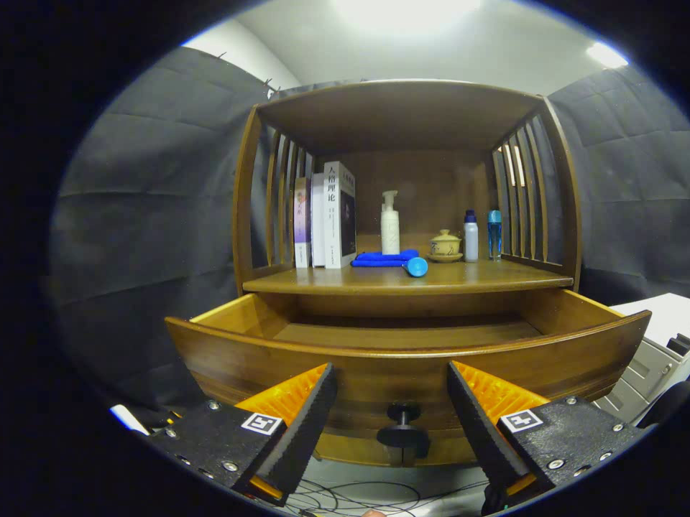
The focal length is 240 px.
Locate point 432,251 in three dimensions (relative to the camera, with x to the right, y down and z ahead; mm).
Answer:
(202, -19, 521)

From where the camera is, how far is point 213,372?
19.1 cm

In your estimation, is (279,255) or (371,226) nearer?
(279,255)

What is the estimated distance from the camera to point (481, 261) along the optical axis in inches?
18.97

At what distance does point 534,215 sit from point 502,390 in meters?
0.436

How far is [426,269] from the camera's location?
13.95 inches

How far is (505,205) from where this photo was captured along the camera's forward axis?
50.2 centimetres

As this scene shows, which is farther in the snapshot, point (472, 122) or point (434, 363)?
point (472, 122)

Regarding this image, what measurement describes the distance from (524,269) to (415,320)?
0.236 metres

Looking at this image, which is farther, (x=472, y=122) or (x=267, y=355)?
(x=472, y=122)

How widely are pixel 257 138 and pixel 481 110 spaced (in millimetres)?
425

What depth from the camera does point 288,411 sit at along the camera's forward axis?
89mm

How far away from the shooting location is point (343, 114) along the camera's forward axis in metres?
0.392

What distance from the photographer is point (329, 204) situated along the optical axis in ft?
1.589

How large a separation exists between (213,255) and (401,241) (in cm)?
77.9

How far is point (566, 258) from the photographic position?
0.763 ft

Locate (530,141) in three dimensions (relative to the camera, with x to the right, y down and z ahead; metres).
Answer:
(0.337, -0.272, 0.292)

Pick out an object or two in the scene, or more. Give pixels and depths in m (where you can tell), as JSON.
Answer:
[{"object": "cabinet", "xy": [404, 180], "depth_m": 0.611}, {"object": "folded blue cloth", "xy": [379, 256], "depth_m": 0.503}, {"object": "clear blue bottle", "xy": [494, 233]}, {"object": "saucer", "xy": [445, 258], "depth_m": 0.488}, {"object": "black round knob", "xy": [402, 425]}, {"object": "wooden drawer", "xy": [410, 360], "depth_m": 0.136}]
